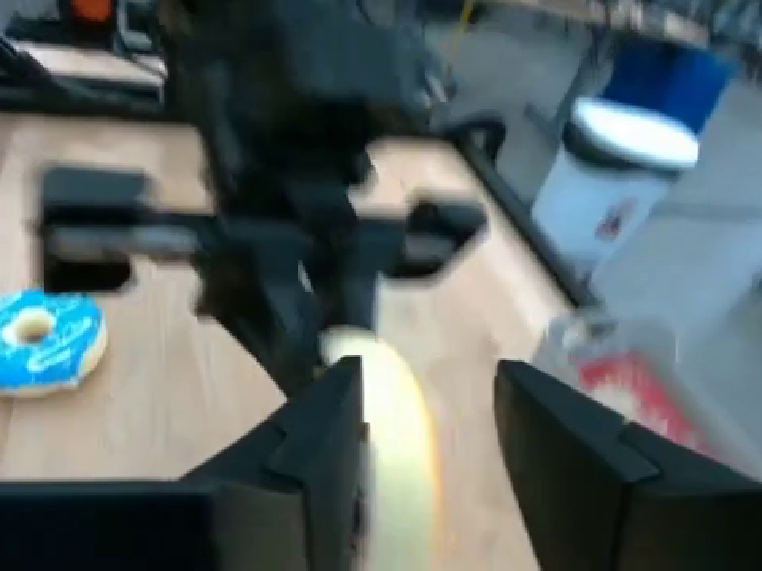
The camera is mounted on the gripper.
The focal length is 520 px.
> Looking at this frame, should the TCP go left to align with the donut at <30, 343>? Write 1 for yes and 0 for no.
1
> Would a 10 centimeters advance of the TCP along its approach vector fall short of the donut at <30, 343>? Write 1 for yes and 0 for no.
1
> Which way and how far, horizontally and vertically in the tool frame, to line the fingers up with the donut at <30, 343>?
left 23.3 centimeters and down 9.2 centimeters
